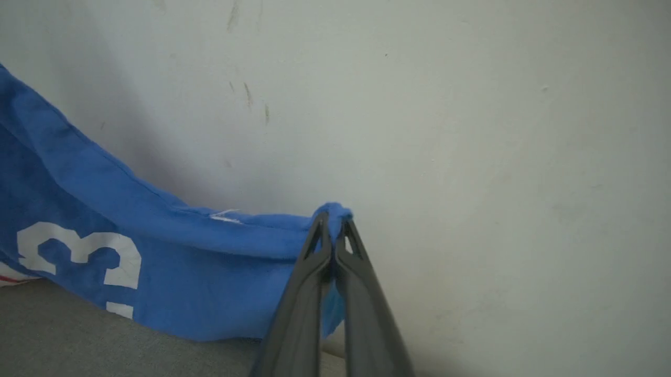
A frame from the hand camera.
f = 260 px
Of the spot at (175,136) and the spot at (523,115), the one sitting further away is the spot at (175,136).
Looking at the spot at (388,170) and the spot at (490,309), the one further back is the spot at (490,309).
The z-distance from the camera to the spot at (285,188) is 24 centimetres.
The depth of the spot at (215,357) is 23 centimetres.
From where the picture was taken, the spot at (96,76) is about 22 centimetres away.
